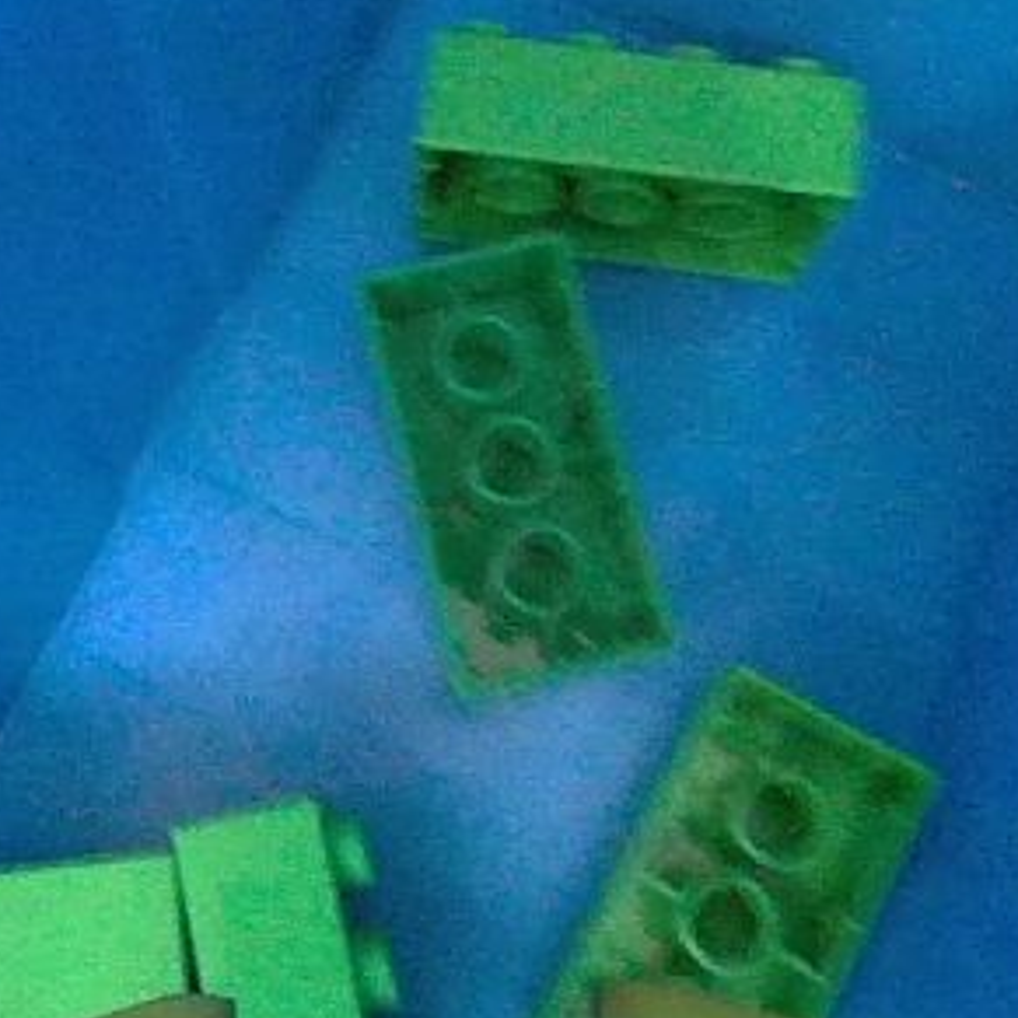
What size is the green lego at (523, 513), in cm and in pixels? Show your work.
Physical size ≈ 6.2 cm
Opposite edges: (455, 258), (566, 670)
Size in pixels = sqrt((566 - 455)^2 + (670 - 258)^2) = 427 px
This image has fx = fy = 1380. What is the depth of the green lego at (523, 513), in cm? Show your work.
Depth = focal length * physical size / size in pixels = 1380 * 6.2 / 427 = 20.0 cm
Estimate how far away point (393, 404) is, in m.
0.196
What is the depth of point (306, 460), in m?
0.218
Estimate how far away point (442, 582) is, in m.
0.199
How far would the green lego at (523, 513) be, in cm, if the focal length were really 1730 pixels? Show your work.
Depth = focal length * physical size / size in pixels = 1730 * 6.2 / 427 = 25.1 cm
